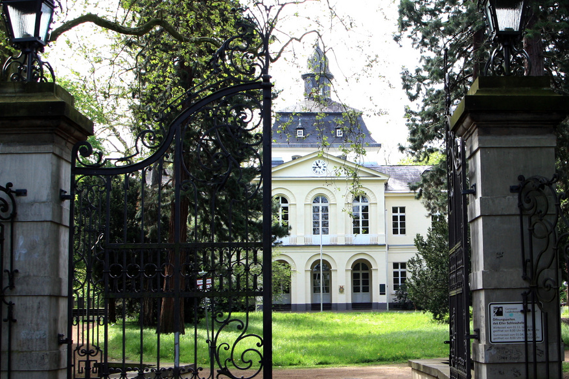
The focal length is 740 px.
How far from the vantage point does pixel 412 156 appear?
19403 mm

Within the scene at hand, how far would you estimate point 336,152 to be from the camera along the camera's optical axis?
4974 cm

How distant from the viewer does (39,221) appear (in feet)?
19.9

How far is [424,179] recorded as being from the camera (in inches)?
765

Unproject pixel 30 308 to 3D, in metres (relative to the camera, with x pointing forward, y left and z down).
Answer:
(5.99, 1.97, 0.93)

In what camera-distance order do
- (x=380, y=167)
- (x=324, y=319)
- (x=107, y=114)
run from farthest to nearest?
1. (x=380, y=167)
2. (x=324, y=319)
3. (x=107, y=114)

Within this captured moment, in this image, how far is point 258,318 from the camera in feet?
91.0

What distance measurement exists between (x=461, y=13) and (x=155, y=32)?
721cm

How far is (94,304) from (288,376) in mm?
8177

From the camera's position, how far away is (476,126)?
5743mm

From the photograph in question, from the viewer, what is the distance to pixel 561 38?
1596 cm

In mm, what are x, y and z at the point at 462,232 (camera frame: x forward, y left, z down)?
(6274, -1542, 372)

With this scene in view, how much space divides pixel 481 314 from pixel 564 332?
53.6 feet

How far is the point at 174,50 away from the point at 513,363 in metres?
10.3

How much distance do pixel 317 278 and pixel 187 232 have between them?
3108 cm

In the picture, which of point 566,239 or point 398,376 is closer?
point 566,239

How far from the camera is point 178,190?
661 centimetres

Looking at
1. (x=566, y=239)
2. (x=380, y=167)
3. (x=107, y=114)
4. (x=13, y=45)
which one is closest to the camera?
(x=566, y=239)

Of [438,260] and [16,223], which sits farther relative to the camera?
[438,260]

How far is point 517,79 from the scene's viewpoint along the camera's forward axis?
576 centimetres

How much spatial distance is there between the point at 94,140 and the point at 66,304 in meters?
21.1

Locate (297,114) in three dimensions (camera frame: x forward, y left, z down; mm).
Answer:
(14244, -257, -1443)

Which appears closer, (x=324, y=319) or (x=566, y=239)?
(x=566, y=239)
